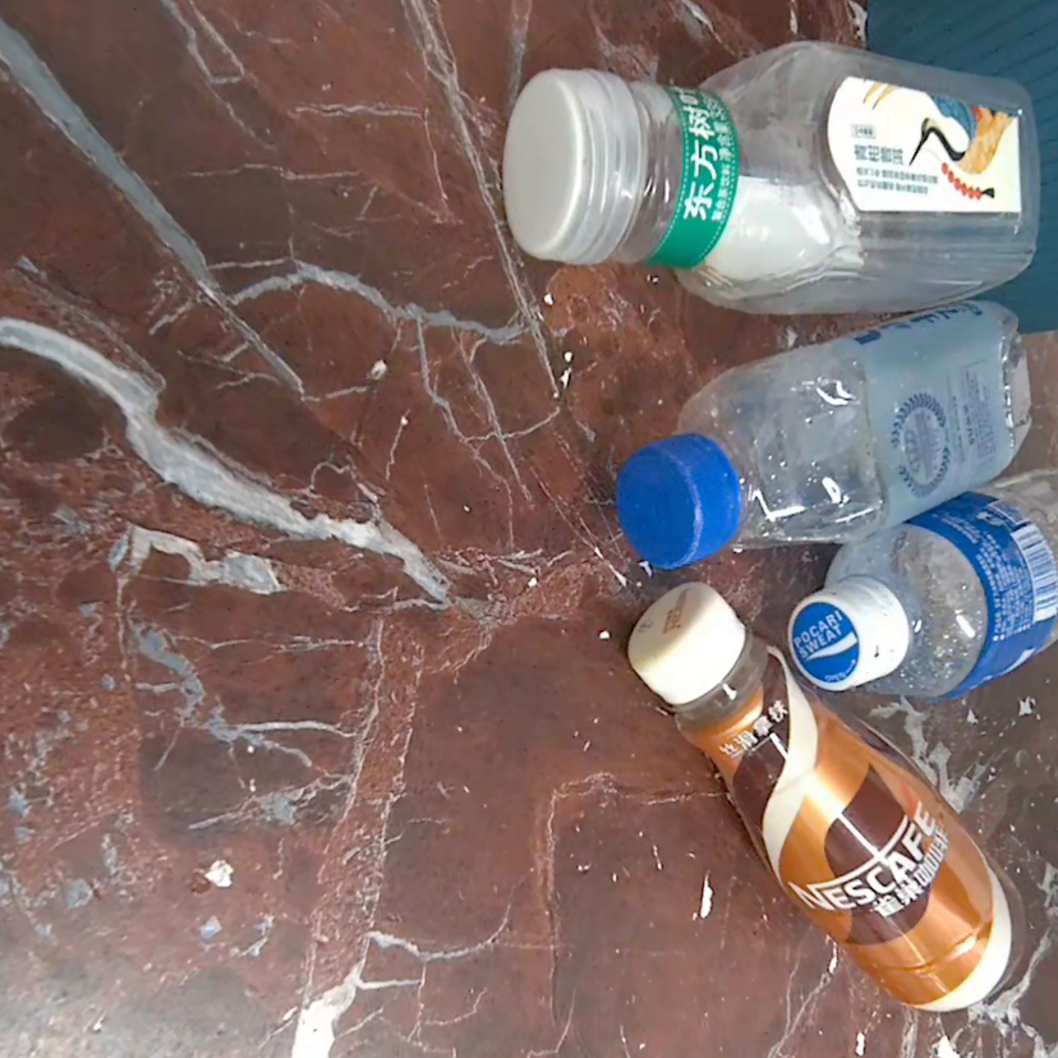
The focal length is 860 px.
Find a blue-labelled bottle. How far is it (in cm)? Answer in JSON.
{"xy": [838, 436], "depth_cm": 23.6}
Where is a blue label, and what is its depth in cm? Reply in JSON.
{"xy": [983, 527], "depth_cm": 28.0}
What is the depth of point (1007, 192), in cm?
25.4
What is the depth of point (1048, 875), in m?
0.44
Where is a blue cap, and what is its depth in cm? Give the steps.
Position in the image: (676, 490)
Endpoints: (620, 522), (739, 477)
Size in pixels = √((739 − 620)² + (522 − 477)²) = 127 px
Actual size ≈ 3.4 cm
Depth = focal length × actual size ÷ size in pixels = 860 × 3.4 ÷ 127 = 23.0 cm
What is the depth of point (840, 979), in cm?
34.1
